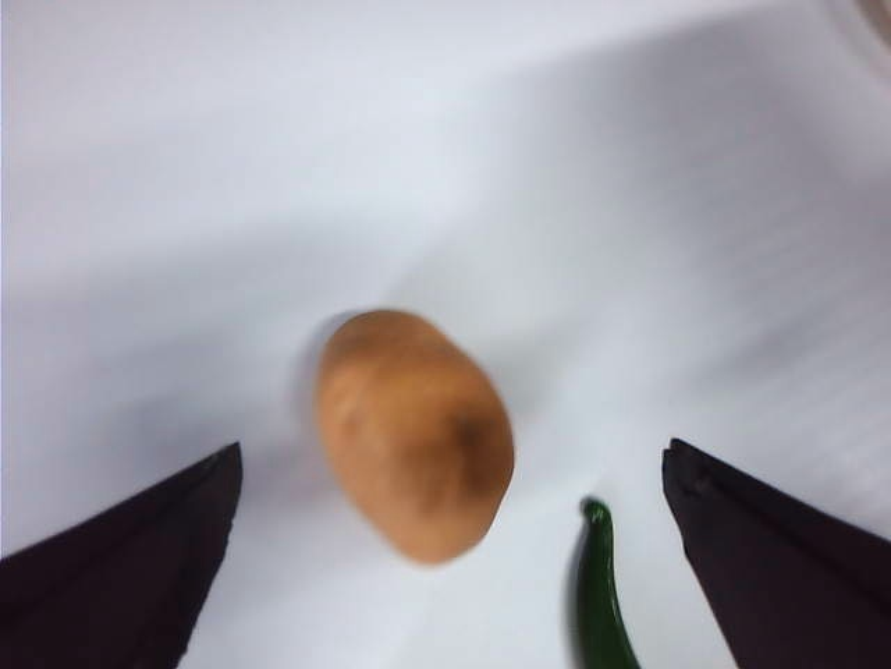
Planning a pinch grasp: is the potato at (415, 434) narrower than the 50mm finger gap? nope
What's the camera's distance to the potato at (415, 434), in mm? 203mm
